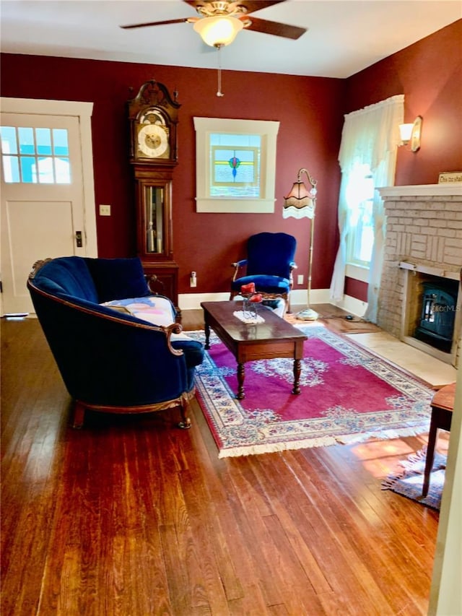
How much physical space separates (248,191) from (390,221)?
1.81m

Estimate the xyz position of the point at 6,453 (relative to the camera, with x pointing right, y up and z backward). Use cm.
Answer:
(-120, -78, -244)

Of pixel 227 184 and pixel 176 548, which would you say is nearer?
pixel 176 548

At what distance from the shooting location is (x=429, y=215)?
4031 millimetres

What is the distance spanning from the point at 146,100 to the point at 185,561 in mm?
4362

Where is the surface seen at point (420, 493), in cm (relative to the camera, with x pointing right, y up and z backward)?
(89, -87, -212)

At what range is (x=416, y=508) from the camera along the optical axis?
80.4 inches

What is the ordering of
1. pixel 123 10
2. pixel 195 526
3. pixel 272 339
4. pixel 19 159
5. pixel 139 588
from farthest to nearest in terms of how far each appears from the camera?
pixel 19 159 → pixel 123 10 → pixel 272 339 → pixel 195 526 → pixel 139 588

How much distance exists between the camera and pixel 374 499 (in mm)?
2104

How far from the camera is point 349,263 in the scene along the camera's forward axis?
5.67 m

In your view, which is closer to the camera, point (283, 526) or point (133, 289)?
point (283, 526)

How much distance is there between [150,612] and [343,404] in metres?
1.88

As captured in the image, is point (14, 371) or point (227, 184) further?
point (227, 184)

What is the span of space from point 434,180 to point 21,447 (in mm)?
3921

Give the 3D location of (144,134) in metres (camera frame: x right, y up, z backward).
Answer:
(-0.92, 1.83, -4.79)

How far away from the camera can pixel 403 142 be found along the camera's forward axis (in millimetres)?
4453

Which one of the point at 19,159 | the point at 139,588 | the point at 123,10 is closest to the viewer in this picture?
the point at 139,588

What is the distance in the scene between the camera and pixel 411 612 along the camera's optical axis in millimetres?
1519

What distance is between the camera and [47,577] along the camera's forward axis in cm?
164

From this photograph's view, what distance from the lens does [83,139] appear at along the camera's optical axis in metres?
4.96

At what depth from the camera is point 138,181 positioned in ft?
16.0

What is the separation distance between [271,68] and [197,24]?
271 cm

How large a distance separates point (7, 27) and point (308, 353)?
3850 mm
